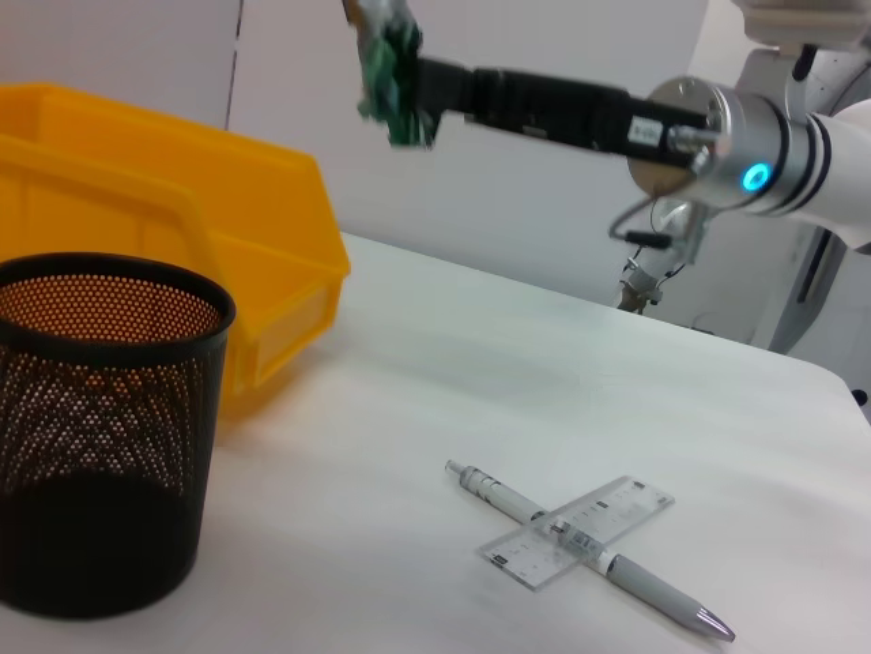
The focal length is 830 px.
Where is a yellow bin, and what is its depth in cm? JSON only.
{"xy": [101, 176], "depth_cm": 36.6}
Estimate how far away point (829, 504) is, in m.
0.484
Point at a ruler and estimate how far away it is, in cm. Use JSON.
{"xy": [569, 537], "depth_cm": 37.2}
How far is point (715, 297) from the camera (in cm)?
240.5
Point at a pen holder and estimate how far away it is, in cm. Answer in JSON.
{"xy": [74, 346], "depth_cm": 24.5}
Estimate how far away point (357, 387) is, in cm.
49.1
